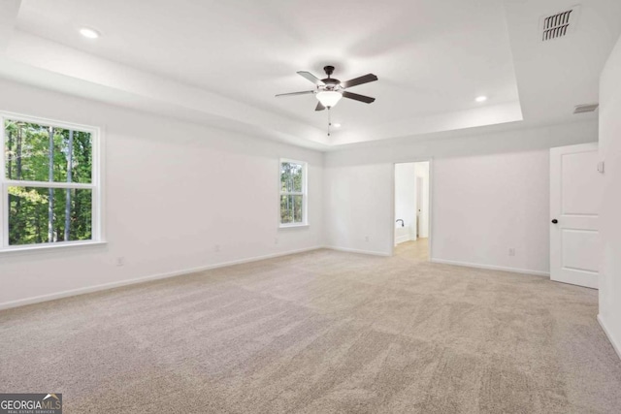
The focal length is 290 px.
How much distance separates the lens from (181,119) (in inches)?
179

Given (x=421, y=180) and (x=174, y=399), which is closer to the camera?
(x=174, y=399)

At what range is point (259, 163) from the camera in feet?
19.1

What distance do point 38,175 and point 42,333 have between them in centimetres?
192

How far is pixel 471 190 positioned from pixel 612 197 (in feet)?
9.98

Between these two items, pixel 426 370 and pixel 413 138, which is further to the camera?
pixel 413 138

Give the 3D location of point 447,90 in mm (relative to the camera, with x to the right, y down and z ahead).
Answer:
(1923, -1631, 4008)

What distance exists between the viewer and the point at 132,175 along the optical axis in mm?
4066

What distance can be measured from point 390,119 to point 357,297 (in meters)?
3.51

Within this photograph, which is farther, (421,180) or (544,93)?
(421,180)

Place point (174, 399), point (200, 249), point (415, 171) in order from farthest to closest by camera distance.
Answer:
point (415, 171) → point (200, 249) → point (174, 399)

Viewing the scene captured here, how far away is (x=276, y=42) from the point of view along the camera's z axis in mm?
2818

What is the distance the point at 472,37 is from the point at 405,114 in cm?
251

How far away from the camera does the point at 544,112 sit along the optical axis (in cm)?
403

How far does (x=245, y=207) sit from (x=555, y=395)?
4.85 m

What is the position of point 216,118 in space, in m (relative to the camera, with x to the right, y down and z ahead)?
(-1.47, -1.39, 4.50)

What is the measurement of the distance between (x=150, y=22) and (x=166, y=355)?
281 centimetres

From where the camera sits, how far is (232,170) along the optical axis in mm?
5340

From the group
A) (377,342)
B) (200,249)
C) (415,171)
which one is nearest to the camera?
(377,342)

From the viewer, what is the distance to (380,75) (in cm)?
354

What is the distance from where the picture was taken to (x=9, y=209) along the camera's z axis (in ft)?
10.6

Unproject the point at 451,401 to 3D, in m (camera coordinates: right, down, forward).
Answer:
(0.84, 1.15, 1.69)

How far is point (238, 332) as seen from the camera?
8.56ft
